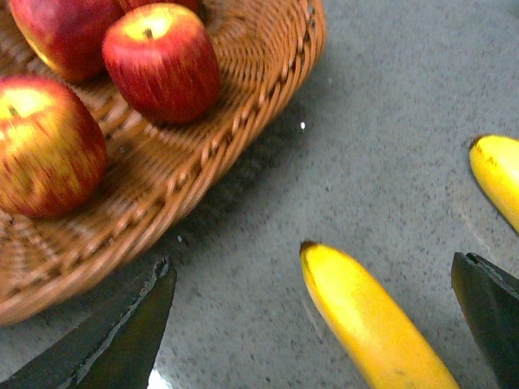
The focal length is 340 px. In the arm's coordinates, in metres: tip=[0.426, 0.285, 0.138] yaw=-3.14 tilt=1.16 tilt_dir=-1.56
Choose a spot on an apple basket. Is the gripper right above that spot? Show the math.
Apple basket: at (266, 24)
Spot straight below the gripper: (290, 342)
Error right in the picture ~ -0.018 m
Error up in the picture ~ 0.227 m
Picture right, in the arm's axes = (cos(yaw), sin(yaw)) = (cos(-3.14), sin(-3.14)) = (-1.000, -0.002)
Picture up, in the arm's axes = (-sin(yaw), cos(yaw)) = (0.002, -1.000)
Move = error right * picture right + error up * picture up = -0.018 * (-1.000, -0.002) + 0.227 * (0.002, -1.000) = (0.018, -0.227) m
Goal = tip + move = (0.426, 0.285) + (0.018, -0.227) = (0.444, 0.058) m
Distance to move = sqrt(0.018**2 + (-0.227)**2) = 0.228 m
Lined up (within 0.02 m)? 0.228 >= 0.02, so no
